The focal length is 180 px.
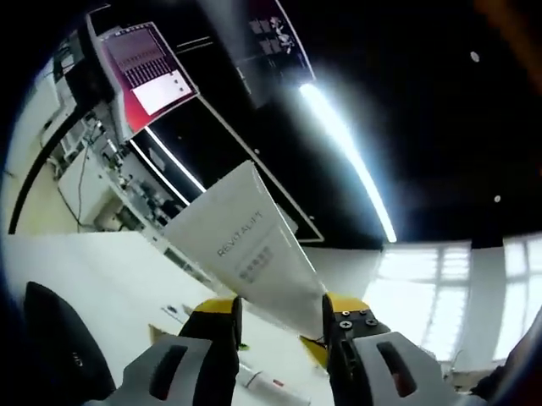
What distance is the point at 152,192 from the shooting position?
420.4 cm

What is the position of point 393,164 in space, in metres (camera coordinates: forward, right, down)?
(1.797, 1.382, -0.599)

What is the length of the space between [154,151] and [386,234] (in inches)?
234.99

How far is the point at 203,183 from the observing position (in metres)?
4.495

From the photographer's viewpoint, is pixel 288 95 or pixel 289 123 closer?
pixel 288 95

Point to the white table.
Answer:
(85,271)

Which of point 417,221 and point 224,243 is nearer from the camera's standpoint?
point 224,243

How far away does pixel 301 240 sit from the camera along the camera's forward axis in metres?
4.224

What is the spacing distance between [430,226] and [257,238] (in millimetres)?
3033

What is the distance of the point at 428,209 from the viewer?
1882mm

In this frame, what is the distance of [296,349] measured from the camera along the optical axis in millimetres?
629

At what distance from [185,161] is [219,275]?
4921 mm

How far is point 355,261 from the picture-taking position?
9.602ft

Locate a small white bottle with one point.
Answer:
(267, 381)

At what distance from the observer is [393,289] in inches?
81.47

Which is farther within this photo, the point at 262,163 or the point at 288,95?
the point at 262,163

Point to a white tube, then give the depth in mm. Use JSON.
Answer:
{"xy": [246, 254], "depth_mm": 90}

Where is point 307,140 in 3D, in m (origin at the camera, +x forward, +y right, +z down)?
(2.221, 0.378, -0.970)

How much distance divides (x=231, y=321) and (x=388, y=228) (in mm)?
2715

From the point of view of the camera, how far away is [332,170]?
2.370 metres
